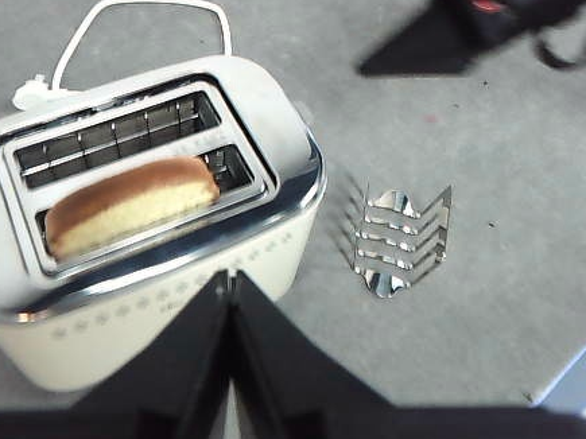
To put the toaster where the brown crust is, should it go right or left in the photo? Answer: right
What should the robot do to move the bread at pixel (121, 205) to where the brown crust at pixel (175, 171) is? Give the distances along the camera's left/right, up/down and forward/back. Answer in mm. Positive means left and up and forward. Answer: [-29, 19, 15]
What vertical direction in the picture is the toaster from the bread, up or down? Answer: down
